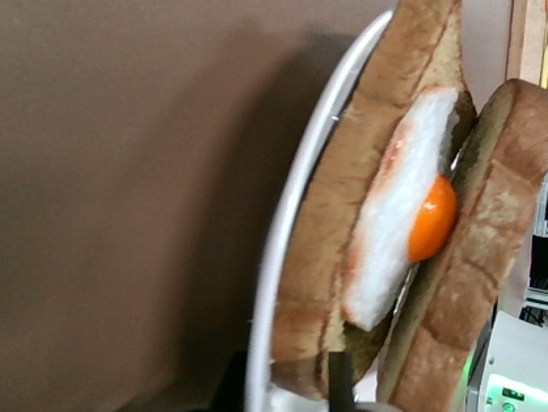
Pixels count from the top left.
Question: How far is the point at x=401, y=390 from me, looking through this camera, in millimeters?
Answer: The point at x=401, y=390 is at a depth of 157 millimeters.

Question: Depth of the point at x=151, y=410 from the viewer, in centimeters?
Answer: The point at x=151, y=410 is at a depth of 14.2 centimeters.

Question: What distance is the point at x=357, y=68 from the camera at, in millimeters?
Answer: The point at x=357, y=68 has a depth from the camera of 149 millimeters.

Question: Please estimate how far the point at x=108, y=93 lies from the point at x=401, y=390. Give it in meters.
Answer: The distance separating the point at x=108, y=93 and the point at x=401, y=390 is roughly 0.120 meters.

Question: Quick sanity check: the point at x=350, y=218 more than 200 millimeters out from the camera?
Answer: Nope

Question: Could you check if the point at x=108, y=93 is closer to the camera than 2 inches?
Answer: Nope

